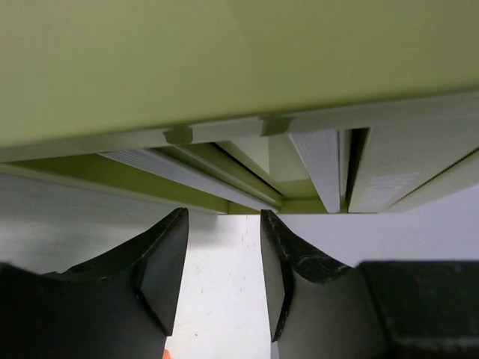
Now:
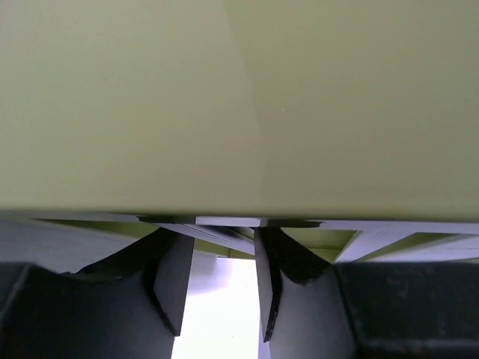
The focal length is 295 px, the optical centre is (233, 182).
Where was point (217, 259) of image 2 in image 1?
[218, 216]
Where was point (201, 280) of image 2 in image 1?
[202, 236]
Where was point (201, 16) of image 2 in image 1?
out of view
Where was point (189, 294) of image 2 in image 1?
[190, 247]
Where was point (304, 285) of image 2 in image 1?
on the gripper
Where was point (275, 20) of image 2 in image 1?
out of view
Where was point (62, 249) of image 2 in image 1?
[54, 199]
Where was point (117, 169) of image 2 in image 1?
[63, 103]
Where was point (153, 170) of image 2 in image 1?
[91, 100]
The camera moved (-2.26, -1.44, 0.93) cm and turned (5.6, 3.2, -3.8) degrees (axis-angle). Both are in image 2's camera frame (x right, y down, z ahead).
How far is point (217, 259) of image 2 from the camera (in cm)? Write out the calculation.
Match in image 1: (218, 216)
Lens distortion: small
Without the rotation = (218, 216) rotated by (-5.6, -3.2, 3.8) degrees = (198, 244)
Shift in x = 198 - 217 = -19 px
Pixels from centre = 198 - 233 = -35 px
Depth = (focal length * move right - pixels from centre * move ahead) / shift = (295 * (-2.26) - (-35) * 0.93) / (-19) = (-666.7 - (-32.55)) / (-19) = -634.15 / (-19) = 33.4 cm
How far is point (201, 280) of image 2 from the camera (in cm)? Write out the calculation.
Match in image 1: (202, 236)
Lens distortion: small
Without the rotation = (202, 236) rotated by (-5.6, -3.2, 3.8) degrees = (180, 264)
Shift in x = 180 - 201 = -21 px
Pixels from centre = 180 - 233 = -53 px
Depth = (focal length * move right - pixels from centre * move ahead) / shift = (295 * (-2.26) - (-53) * 0.93) / (-21) = (-666.7 - (-49.29)) / (-21) = -617.41 / (-21) = 29.4 cm
